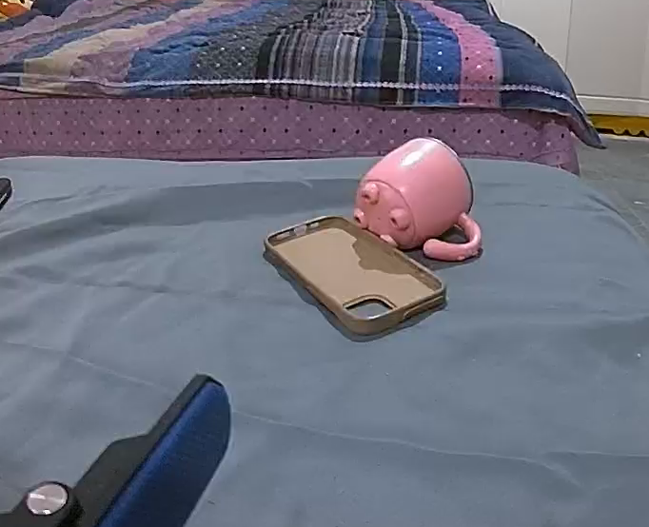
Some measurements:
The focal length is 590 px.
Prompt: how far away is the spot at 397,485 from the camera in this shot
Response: Approximately 25.9 cm.

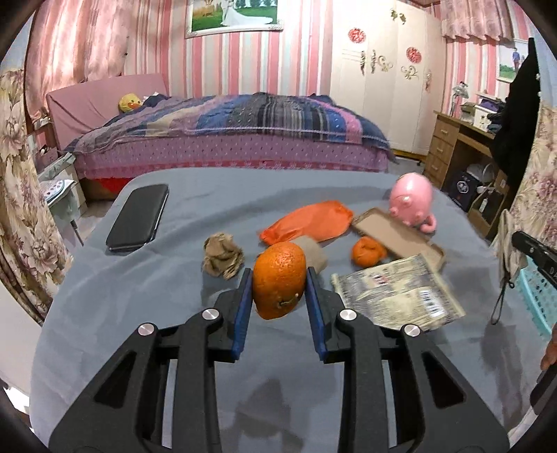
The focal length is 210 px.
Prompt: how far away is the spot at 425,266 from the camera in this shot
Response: Approximately 20.0 cm.

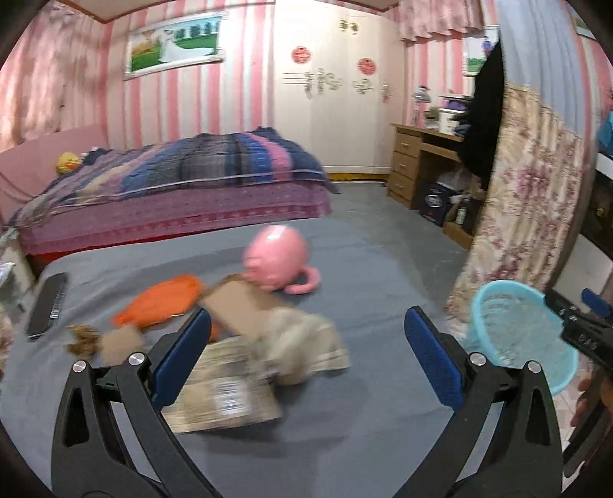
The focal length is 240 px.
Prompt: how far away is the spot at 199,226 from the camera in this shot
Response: Approximately 103.5 cm.

